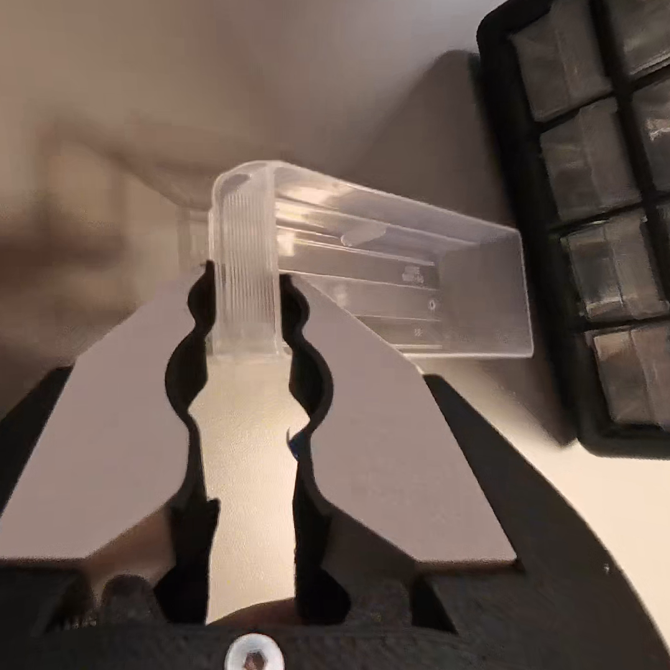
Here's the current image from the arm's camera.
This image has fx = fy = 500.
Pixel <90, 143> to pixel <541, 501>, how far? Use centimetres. 15.0 cm
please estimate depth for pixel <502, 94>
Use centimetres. 30.8 cm
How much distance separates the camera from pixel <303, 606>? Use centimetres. 17.3 cm
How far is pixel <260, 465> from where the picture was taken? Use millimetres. 173 mm
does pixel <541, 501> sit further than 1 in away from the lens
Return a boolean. true
